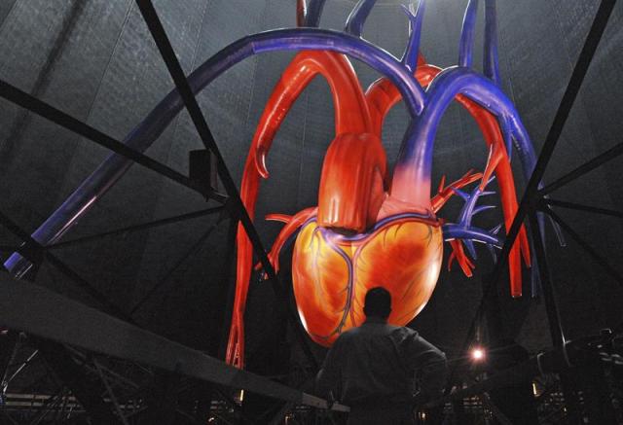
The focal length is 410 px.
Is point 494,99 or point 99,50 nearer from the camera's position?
point 494,99

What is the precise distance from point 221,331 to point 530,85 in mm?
9711

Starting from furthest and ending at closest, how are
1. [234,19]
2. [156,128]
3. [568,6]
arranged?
1. [234,19]
2. [568,6]
3. [156,128]

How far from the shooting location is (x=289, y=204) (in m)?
9.95

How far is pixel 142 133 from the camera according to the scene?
3625mm

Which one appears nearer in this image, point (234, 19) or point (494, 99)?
point (494, 99)

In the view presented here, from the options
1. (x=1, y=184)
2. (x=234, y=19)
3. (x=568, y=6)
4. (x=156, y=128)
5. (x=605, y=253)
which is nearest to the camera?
(x=156, y=128)

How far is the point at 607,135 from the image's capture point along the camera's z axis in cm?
726

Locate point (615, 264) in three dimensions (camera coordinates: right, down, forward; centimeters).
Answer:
(501, 85, 680)

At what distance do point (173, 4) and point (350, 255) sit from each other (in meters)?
7.65

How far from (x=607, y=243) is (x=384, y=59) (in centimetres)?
535

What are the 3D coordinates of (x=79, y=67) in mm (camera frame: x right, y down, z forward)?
(-3878, -2423, 6887)

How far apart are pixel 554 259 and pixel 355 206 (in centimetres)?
570

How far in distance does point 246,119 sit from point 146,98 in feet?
8.35

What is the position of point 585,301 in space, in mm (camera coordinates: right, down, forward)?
(4821, 1576, 7254)

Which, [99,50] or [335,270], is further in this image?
[99,50]

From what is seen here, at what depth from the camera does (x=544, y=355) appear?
1457mm

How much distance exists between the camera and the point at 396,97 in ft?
19.1

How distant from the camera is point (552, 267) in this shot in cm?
793

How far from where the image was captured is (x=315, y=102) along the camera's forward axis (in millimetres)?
11234

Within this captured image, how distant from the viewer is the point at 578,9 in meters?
8.36

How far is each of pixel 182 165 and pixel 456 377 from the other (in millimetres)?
7065

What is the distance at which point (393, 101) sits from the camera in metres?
5.75
